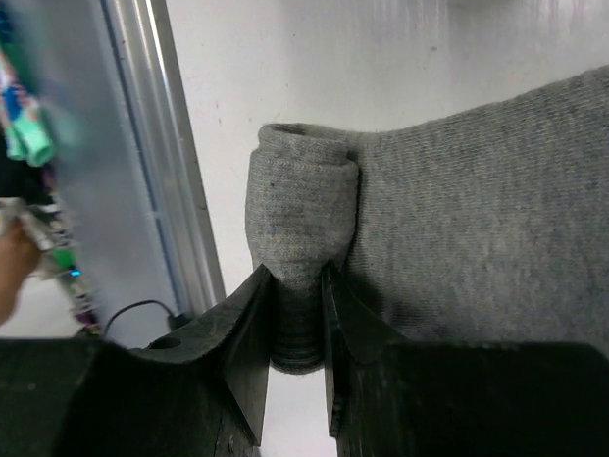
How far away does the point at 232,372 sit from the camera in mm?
66

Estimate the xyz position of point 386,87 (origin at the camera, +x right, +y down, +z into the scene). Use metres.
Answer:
(0.025, -0.043, 0.117)

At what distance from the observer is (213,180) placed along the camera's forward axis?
21.7cm

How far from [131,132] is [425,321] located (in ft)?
0.80

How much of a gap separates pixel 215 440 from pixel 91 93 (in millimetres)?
347

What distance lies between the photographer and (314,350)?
5.26 inches

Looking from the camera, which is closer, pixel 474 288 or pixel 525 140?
pixel 525 140

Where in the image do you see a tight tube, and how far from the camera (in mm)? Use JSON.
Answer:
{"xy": [302, 201], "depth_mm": 125}

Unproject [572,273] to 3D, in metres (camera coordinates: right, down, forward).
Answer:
(0.065, 0.011, 0.092)

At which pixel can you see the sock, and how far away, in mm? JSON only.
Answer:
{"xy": [481, 217], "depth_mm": 105}

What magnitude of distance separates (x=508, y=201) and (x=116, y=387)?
0.10 m

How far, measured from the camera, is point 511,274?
10.3cm

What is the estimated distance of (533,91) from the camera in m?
0.09

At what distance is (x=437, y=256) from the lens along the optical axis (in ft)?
0.39

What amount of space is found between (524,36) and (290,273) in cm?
9.1

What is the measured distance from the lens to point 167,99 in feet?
0.75

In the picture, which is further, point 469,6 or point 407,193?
point 407,193

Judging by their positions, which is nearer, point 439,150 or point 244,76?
point 439,150

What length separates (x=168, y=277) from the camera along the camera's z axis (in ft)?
1.02
